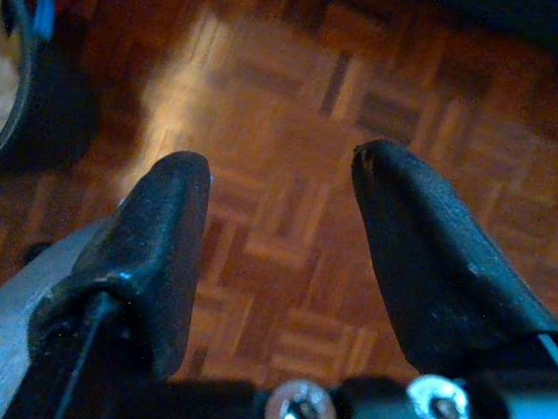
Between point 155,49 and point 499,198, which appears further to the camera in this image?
point 499,198

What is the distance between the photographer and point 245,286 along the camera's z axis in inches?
27.60

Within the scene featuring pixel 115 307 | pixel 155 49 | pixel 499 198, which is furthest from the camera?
pixel 499 198

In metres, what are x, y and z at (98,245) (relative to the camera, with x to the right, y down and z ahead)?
(-0.031, 0.006, 0.060)

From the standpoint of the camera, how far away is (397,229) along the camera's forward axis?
0.073m

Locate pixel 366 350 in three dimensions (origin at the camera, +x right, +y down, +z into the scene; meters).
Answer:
(0.183, 0.298, 0.751)

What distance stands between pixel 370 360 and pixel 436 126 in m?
0.504

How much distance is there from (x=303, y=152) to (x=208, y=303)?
34.6 cm

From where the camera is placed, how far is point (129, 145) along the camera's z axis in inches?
24.63

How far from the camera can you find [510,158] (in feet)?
2.531

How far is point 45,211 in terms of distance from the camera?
24.82 inches

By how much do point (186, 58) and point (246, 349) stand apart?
0.565m

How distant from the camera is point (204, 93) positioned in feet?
2.078

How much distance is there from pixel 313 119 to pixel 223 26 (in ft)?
0.744

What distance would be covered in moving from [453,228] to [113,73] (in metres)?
0.675

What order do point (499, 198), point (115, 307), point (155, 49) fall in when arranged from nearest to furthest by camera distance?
point (115, 307) → point (155, 49) → point (499, 198)

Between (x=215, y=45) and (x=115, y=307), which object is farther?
(x=215, y=45)

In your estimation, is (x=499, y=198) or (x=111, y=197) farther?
(x=499, y=198)

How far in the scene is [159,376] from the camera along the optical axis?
0.066 metres

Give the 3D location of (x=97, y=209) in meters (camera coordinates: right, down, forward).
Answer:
(-0.330, 0.000, 0.638)

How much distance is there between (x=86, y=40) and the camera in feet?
1.951

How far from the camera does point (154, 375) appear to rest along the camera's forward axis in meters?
0.065

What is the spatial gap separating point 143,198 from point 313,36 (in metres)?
0.656
